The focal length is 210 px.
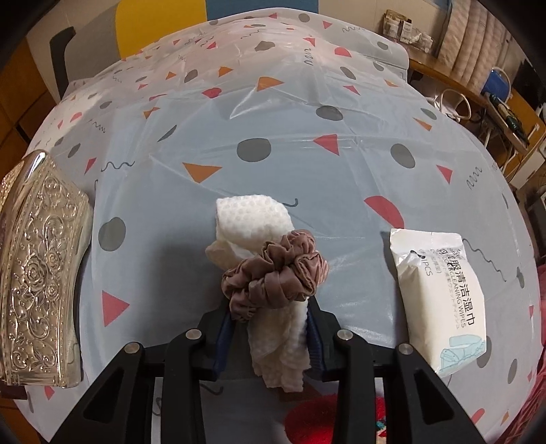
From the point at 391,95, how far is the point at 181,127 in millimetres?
311

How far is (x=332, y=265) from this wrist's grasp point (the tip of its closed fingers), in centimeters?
4.6

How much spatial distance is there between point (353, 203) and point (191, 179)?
0.134 m

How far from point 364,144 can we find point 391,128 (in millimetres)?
62

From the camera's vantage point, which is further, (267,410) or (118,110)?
(118,110)

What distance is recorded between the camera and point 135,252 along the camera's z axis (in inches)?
5.47

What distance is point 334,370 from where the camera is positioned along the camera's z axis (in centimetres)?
6.1

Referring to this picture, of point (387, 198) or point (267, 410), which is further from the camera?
point (387, 198)

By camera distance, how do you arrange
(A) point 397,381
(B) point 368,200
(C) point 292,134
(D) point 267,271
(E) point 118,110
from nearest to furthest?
(A) point 397,381 < (D) point 267,271 < (B) point 368,200 < (C) point 292,134 < (E) point 118,110

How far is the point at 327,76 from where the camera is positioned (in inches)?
8.45

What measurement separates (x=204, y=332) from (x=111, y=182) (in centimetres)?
18.8

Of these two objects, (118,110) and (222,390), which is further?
(118,110)

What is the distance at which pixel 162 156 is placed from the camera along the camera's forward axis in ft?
0.577

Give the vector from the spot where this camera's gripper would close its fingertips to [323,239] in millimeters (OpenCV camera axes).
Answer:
(37, -36, 11)

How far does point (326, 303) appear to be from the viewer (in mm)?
123

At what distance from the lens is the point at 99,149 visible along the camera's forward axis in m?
0.190

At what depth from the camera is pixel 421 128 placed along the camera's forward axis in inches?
7.72

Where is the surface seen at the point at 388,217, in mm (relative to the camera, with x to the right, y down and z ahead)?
(95, -17, 146)

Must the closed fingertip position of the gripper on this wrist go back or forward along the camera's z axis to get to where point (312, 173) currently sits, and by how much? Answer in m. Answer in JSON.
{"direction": "forward", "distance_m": 0.034}

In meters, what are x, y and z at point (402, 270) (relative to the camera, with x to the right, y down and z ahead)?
(0.090, 0.021, 0.119)

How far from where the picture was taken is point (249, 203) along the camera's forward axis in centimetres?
11.4

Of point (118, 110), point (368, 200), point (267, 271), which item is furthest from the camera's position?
point (118, 110)

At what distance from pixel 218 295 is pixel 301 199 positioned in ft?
0.296

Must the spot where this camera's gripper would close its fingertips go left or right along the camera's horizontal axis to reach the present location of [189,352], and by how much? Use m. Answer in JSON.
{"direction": "left", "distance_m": 0.030}

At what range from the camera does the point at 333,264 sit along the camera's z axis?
133 millimetres

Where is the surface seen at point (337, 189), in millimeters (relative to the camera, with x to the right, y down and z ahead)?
(55, -39, 157)

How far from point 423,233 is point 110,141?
0.349 m
